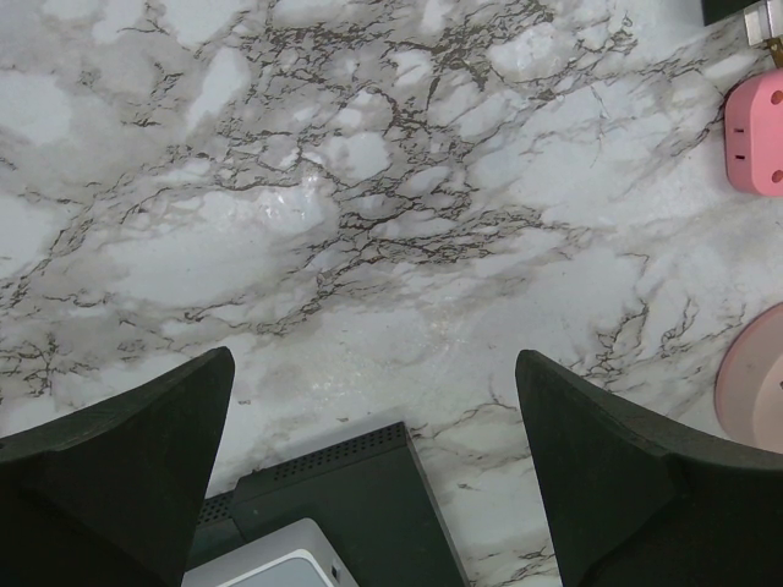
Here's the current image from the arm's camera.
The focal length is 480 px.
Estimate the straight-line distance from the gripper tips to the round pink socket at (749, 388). 21.3 centimetres.
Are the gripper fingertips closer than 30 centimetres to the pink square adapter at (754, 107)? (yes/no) Yes.
